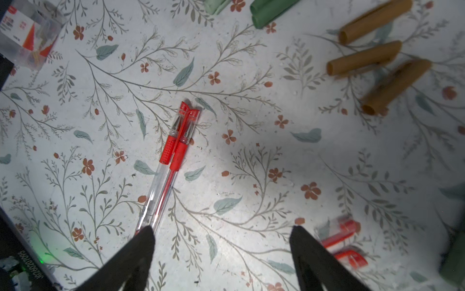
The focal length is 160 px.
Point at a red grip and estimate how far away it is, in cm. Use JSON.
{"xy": [167, 153], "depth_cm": 17.2}
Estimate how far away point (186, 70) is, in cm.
18.4
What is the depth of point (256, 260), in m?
0.161
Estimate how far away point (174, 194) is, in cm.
17.9
